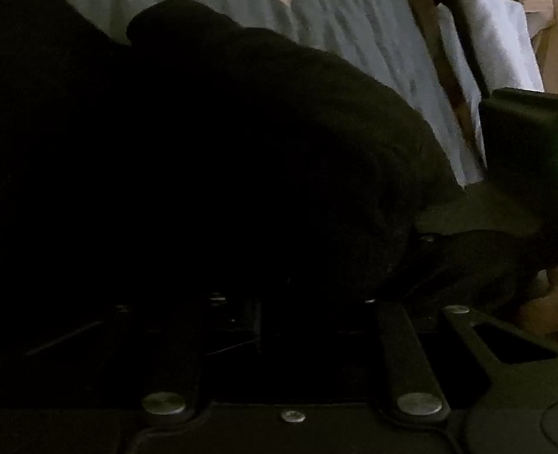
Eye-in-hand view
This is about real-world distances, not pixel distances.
- Any idea how far the spot at pixel [465, 127] is from the spot at pixel [404, 44]?
- 0.14 metres or so.
- Let me know how far beyond the spot at pixel [491, 254] the spot at pixel [404, 44] sits along the viewing direction.
- I'd say 0.30 metres.
- Need depth of the spot at pixel [181, 389] from the camera.
- It's about 0.07 metres away.
- Work out how far the spot at pixel [181, 389] is from the spot at pixel [502, 177].
- Somewhere around 0.20 metres.
- What depth would a depth sensor at the camera report for the spot at pixel [115, 13]?
- 0.23 metres from the camera.
- depth from camera for the spot at pixel [428, 419]
- It's 0.06 metres away.
